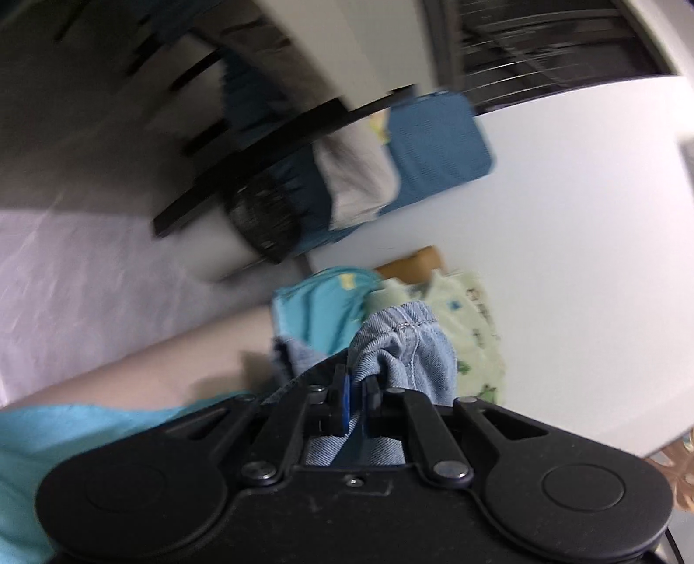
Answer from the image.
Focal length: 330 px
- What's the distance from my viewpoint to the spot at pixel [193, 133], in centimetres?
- It's roughly 93.2 centimetres from the lens.
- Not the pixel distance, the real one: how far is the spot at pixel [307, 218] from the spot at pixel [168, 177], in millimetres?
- Somewhere around 424 millimetres.
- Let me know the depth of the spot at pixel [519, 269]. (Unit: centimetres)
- About 108.3 centimetres from the camera.
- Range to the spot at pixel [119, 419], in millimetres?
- Estimated at 179 millimetres.
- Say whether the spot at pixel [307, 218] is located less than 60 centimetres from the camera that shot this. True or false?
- False.
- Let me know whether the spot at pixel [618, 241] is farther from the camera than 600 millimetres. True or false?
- True.
